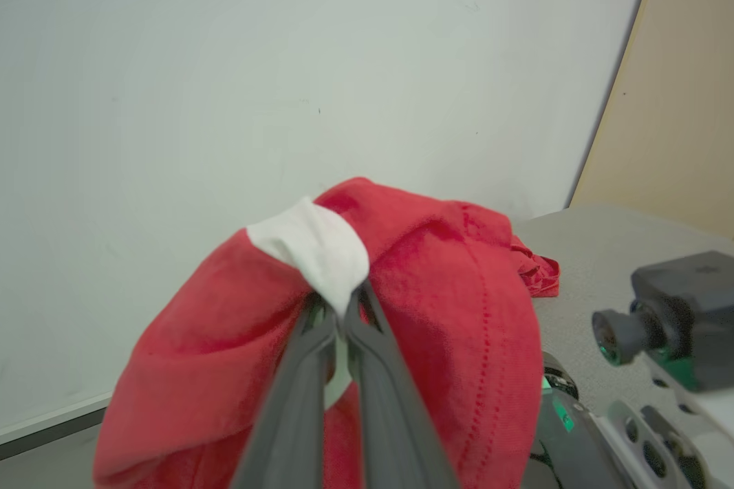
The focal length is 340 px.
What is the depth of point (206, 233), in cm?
64.8
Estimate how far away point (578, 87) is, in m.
1.20
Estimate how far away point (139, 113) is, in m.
0.51
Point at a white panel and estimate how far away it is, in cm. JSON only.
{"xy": [319, 249], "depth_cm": 9.7}
